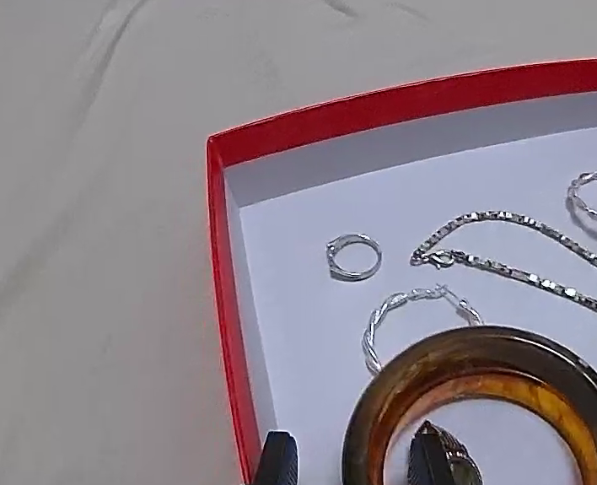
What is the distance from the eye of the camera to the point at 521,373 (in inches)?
5.19

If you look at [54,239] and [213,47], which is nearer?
[54,239]

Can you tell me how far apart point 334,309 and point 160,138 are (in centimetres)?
14.1

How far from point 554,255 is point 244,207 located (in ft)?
0.40

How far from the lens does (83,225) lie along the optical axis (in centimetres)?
22.6

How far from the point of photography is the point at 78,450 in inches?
6.10

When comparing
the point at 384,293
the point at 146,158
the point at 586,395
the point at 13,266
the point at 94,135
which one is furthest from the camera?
the point at 94,135

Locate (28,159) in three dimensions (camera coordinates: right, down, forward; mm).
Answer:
(-160, -53, 276)

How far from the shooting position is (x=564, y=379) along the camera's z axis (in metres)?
0.12

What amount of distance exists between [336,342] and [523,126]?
0.411ft

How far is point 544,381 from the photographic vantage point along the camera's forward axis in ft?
0.42

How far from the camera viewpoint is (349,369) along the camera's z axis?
0.517ft

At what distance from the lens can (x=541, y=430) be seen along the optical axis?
132 millimetres

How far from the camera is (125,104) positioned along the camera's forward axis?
0.29 meters

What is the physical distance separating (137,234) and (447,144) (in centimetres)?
13.5

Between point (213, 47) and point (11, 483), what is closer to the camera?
point (11, 483)

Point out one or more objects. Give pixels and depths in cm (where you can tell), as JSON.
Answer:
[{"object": "red box", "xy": [222, 280], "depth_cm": 14.7}, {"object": "dark bangle", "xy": [488, 440]}, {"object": "bed", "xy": [2, 245], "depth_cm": 23.1}, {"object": "small ring", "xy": [354, 255]}, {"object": "silver chain", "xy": [547, 283]}]

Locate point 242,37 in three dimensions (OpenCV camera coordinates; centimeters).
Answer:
(-3.8, -13.4, 31.8)
